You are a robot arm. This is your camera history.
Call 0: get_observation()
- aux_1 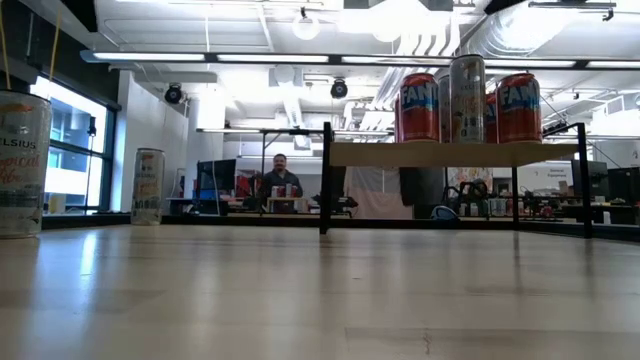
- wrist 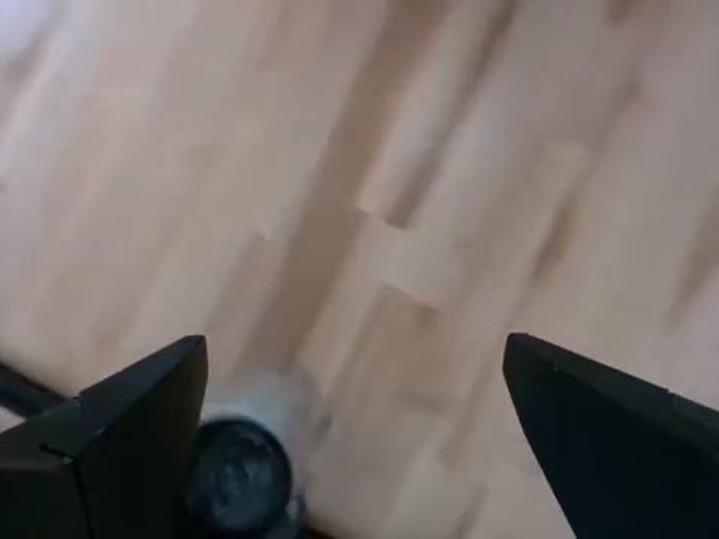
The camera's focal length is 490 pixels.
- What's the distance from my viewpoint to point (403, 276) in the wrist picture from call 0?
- roughly 35.3 cm
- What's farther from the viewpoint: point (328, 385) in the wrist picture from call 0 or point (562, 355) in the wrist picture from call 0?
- point (328, 385) in the wrist picture from call 0
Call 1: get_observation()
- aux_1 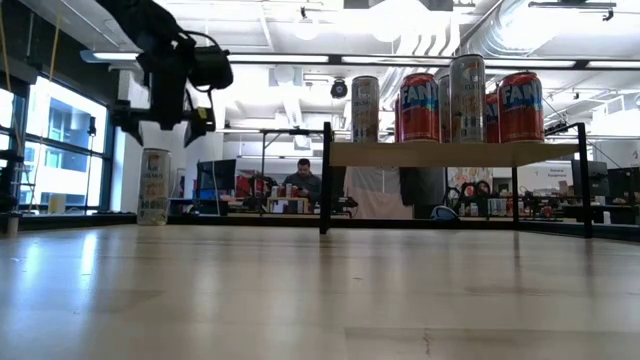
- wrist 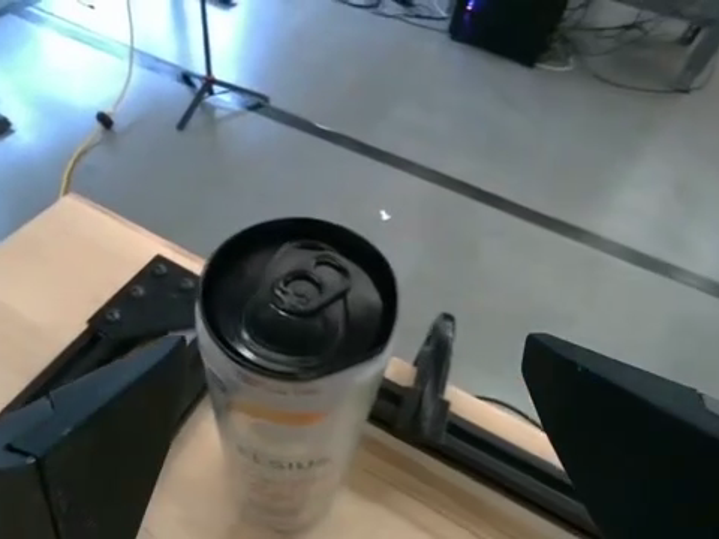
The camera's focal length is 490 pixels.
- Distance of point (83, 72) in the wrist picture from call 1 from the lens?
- roughly 193.7 cm
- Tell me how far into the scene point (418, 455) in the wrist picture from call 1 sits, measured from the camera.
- roughly 26.3 cm
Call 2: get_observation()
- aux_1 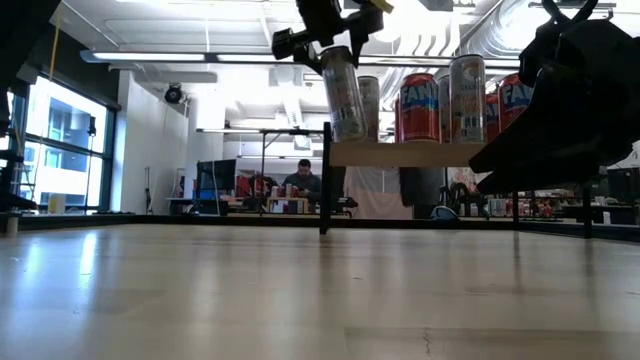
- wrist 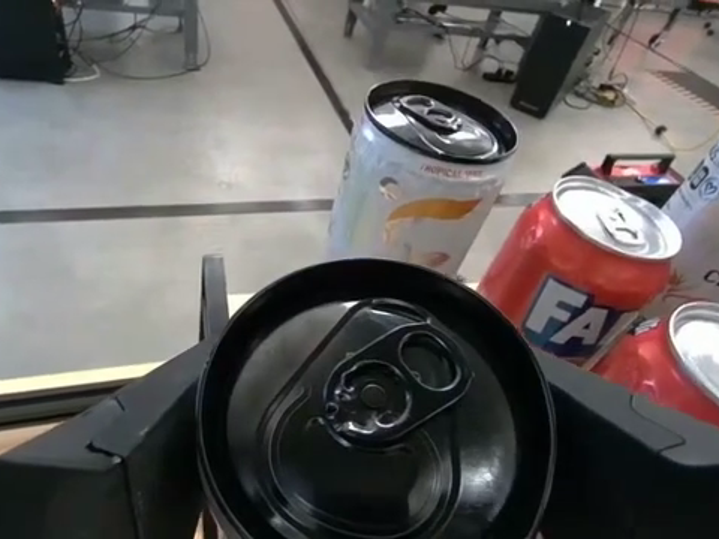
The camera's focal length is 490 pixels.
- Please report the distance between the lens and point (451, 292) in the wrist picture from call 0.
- roughly 35.4 cm
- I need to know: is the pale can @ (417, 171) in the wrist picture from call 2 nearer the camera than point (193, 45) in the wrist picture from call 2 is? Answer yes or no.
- yes
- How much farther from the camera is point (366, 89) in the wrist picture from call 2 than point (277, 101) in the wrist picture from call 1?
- 104.3 cm
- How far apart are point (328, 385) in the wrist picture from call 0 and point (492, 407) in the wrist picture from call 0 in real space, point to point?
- roughly 11.7 cm
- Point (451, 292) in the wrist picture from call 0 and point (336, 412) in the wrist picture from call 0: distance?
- roughly 11.9 cm
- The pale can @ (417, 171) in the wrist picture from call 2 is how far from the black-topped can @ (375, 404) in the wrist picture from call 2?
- roughly 9.6 cm
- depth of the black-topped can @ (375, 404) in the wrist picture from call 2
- roughly 7.5 cm
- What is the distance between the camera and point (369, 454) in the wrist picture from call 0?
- roughly 34.8 cm
